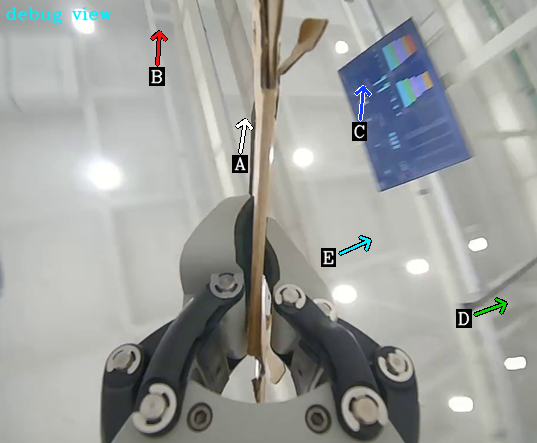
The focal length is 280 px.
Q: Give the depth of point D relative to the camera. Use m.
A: 4.29 meters
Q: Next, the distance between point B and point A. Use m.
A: 2.33 meters
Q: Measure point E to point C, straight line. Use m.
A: 2.48 meters
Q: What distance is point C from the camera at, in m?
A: 3.56 meters
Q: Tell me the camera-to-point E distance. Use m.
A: 4.87 meters
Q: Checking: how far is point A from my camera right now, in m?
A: 5.43 meters
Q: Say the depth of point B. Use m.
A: 5.13 meters
